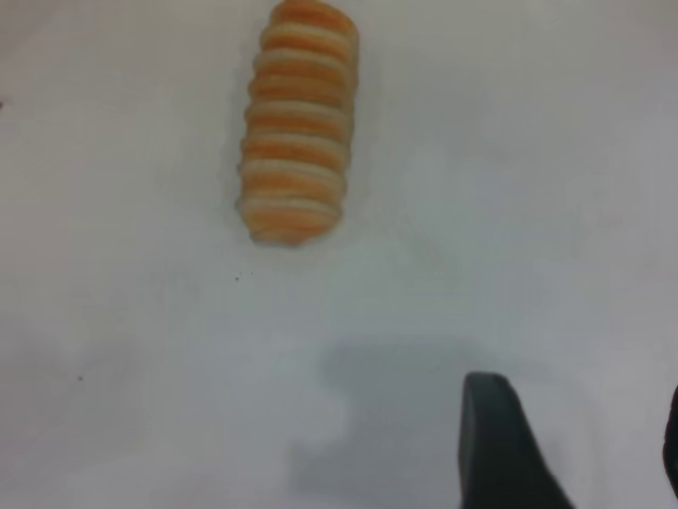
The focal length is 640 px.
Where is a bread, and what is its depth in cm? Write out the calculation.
Pixel: (298, 121)
Opposite edges: (244, 116), (353, 128)
Size in the image = √((353 − 244)² + (128 − 116)²) = 110 px
True size ≈ 6.4 cm
Depth = focal length × true size / size in the image = 640 × 6.4 / 110 = 37.2 cm
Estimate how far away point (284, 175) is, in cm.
35.7
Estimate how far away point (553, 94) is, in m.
0.421
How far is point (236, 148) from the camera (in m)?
0.400
